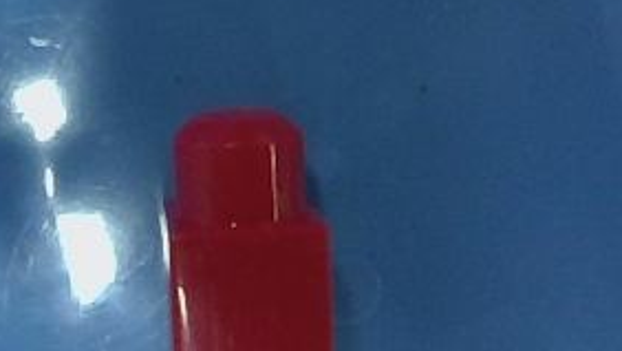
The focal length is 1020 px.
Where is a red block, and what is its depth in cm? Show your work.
Pixel: (252, 292)
Edge pixels: (170, 268), (330, 259)
Apparent span = sqrt((330 - 170)**2 + (268 - 259)**2) = 160 px
Physical span ~ 3.1 cm
Distance = focal length * physical span / apparent span = 1020 * 3.1 / 160 = 19.8 cm
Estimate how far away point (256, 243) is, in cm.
19.4
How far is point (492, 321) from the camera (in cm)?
23.0
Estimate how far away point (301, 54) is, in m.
0.220
